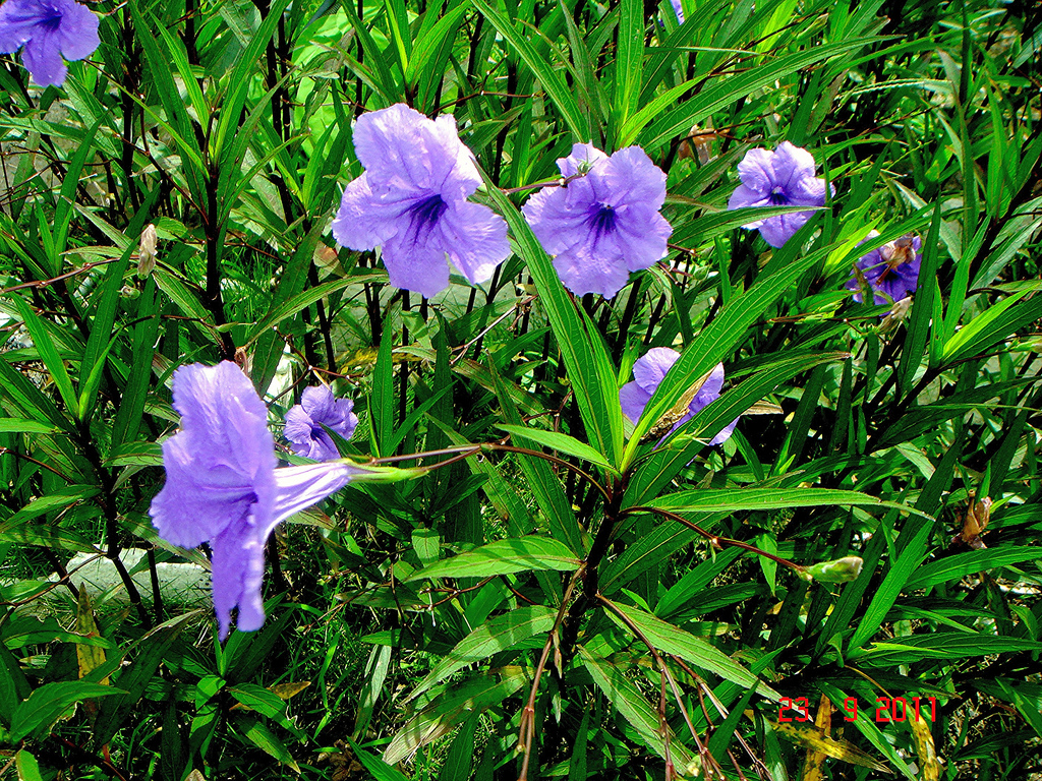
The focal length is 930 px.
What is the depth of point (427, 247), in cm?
26.7
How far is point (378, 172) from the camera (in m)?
0.248
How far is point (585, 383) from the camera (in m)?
0.227
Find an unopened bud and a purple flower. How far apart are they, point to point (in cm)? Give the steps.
Unopened bud: pixel (835, 569), depth ≈ 21.2 cm
Purple flower: pixel (230, 484), depth ≈ 20.5 cm
Gap in the image plane ≈ 13.8 cm
Depth gap = 21.2 − 20.5 = 0.7 cm
Distance = √(gap in the image plane² + depth gap²) = √(13.8² + 0.7²) = 13.8 cm
